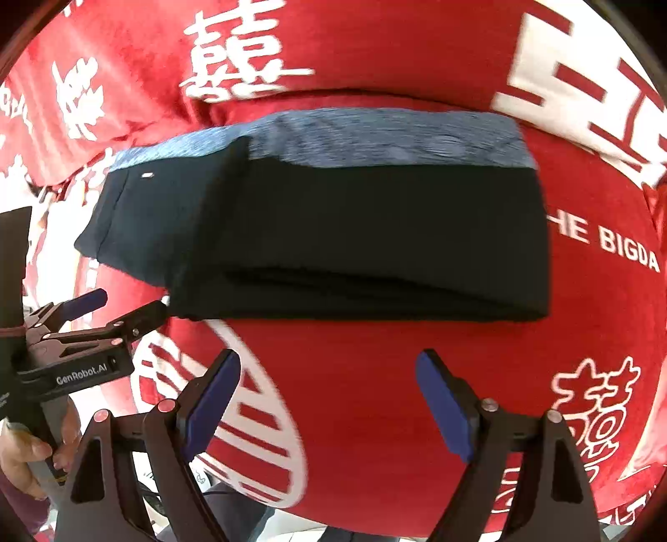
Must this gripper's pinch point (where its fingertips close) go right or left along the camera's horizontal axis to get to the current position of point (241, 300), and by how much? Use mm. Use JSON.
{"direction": "left", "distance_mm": 63}

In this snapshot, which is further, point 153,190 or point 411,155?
point 153,190

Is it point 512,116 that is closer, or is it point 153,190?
point 512,116

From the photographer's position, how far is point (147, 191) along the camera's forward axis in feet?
0.792

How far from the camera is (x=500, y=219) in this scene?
0.433 ft

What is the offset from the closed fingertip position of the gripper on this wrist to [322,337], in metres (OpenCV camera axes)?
(-0.005, 0.002, 0.052)

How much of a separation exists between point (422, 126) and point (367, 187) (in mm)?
65

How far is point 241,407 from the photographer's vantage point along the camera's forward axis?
0.189 metres

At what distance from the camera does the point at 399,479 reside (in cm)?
16.2

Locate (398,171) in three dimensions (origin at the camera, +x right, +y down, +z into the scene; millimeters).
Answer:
(46, -72, 151)

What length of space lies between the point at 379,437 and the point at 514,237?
0.561 feet

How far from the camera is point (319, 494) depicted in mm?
179

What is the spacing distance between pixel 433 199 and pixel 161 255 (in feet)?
0.821

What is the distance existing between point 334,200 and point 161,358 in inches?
10.00

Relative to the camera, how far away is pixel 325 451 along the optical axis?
0.176 metres

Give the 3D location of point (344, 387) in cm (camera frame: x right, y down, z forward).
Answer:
(1.1, 7.6, 17.5)

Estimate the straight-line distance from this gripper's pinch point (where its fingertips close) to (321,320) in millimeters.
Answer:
54

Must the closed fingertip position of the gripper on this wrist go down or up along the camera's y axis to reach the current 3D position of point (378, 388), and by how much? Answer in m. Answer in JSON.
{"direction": "down", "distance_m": 0.040}

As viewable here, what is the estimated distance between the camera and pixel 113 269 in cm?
27.7

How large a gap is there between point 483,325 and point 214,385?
17.4 centimetres

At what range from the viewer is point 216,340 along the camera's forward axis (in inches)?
7.98

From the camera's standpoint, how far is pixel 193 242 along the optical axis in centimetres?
19.9

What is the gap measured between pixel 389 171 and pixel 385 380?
143mm

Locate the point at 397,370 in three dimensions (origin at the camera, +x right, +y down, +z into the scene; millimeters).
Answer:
(49, 61, 170)
